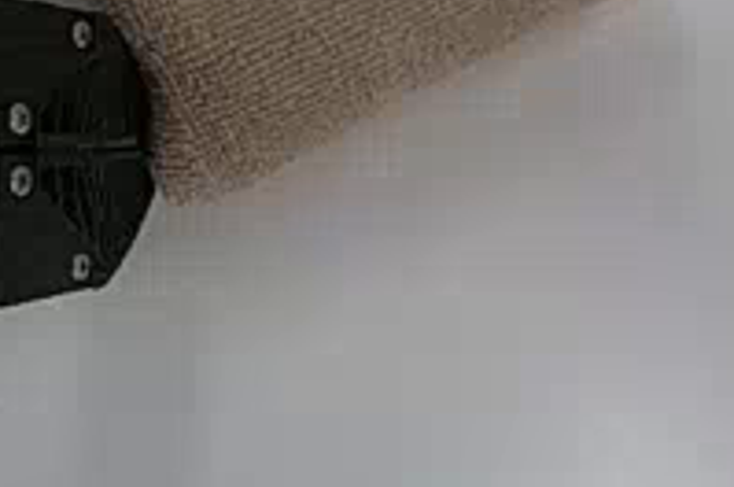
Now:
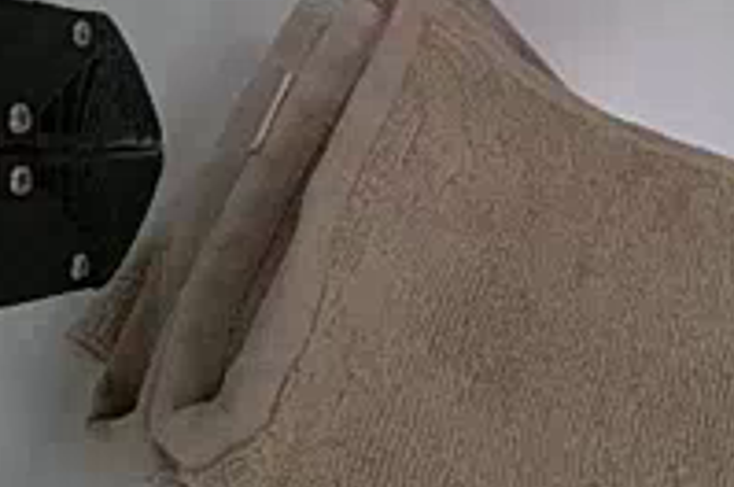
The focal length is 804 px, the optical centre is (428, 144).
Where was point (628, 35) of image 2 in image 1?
out of view
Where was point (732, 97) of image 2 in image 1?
out of view
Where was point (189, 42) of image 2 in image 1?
out of view
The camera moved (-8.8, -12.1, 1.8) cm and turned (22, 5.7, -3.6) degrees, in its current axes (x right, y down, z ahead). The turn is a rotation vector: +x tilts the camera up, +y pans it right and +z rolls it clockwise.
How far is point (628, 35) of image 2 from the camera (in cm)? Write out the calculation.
In image 1: out of view, so can't triangulate
Depth by eye ≈ 37.7 cm
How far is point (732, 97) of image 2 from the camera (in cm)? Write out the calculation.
In image 1: out of view, so can't triangulate
Depth by eye ≈ 39.2 cm
